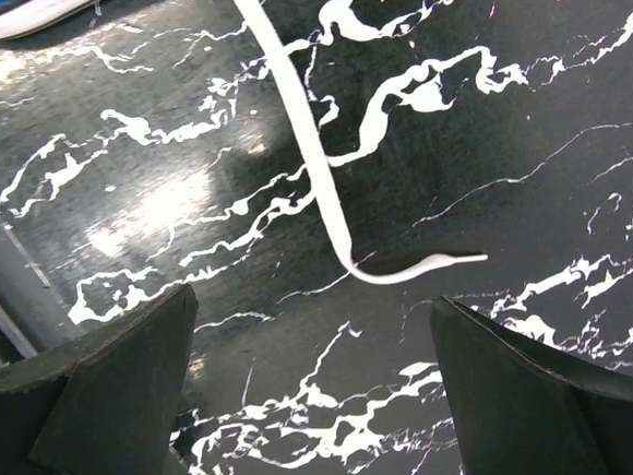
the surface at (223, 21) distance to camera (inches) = 7.1
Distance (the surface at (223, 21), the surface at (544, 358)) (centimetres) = 17.1
